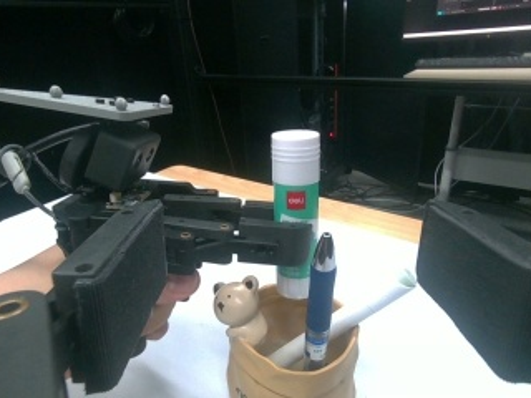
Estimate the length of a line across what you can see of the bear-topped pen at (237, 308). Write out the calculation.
True size: about 3.4 cm
Endpoints: (232, 282), (245, 341)
Size in pixels = sqrt((245 - 232)^2 + (341 - 282)^2) = 60 px
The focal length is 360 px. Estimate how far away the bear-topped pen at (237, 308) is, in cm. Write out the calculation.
Distance = focal length * true size / size in pixels = 360 * 3.4 / 60 = 20.4 cm
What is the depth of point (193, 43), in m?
1.419
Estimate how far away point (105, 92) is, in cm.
125.9
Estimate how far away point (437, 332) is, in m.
0.300
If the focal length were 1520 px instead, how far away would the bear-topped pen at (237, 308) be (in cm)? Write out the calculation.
Distance = focal length * true size / size in pixels = 1520 * 3.4 / 60 = 86.1 cm
